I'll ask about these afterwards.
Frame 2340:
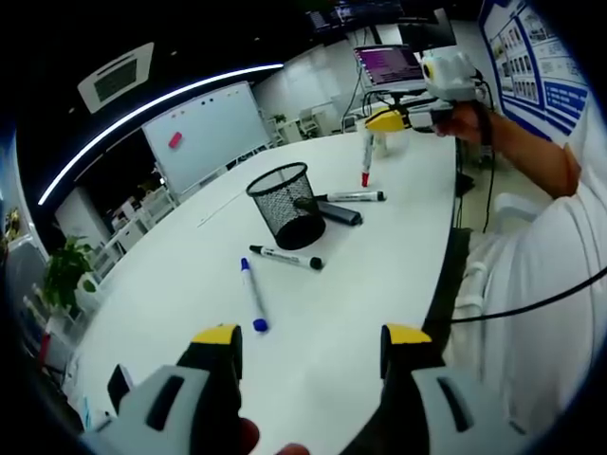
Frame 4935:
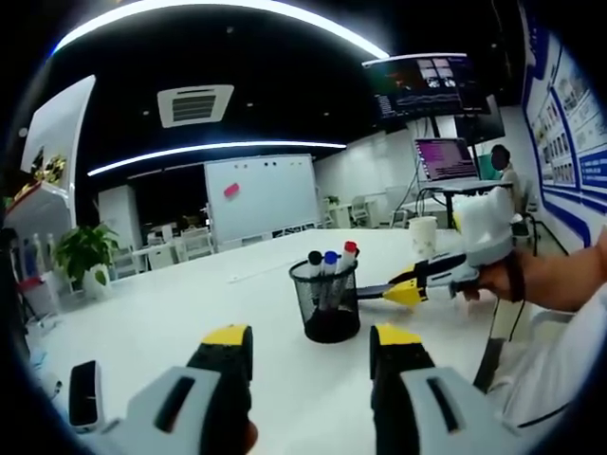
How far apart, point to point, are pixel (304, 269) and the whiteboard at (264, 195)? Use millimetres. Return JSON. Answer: {"answer_mm": 1263}
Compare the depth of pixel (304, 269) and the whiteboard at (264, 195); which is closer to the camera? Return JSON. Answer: {"answer": "pixel (304, 269)"}
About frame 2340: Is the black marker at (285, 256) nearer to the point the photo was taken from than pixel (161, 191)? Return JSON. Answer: {"answer": true}
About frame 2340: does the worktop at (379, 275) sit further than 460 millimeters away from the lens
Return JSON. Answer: {"answer": false}
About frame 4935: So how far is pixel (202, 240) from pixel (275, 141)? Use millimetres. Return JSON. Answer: {"answer_mm": 2776}
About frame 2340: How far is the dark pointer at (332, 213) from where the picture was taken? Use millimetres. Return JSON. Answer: {"answer_mm": 302}
